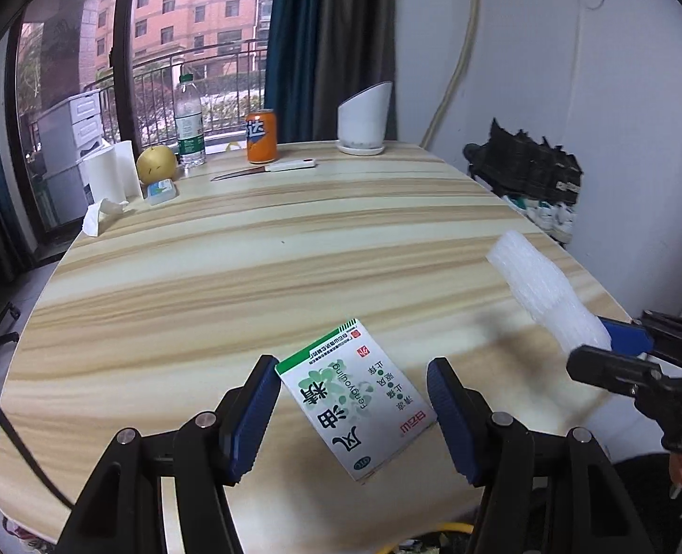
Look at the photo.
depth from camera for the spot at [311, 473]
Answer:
about 14.4 cm
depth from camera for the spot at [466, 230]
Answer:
about 37.8 cm
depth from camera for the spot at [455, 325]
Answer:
about 24.1 cm
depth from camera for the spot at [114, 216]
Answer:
about 39.1 cm
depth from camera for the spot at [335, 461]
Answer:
about 15.1 cm
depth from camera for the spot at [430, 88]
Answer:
about 125.7 cm
